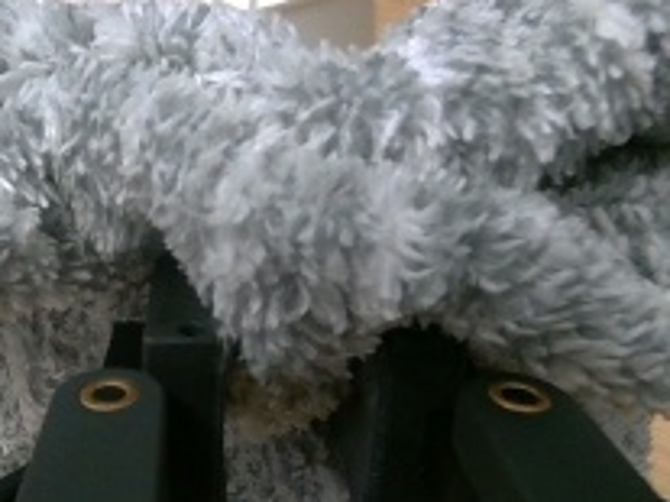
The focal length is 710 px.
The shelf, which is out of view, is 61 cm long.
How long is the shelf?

61 cm

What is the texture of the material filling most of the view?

It is fluffy and shaggy, with many soft tufts.

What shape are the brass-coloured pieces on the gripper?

They are round rings with a hole in the middle.

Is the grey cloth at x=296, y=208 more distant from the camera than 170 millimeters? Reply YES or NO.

NO

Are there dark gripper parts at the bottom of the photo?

Yes, there are.

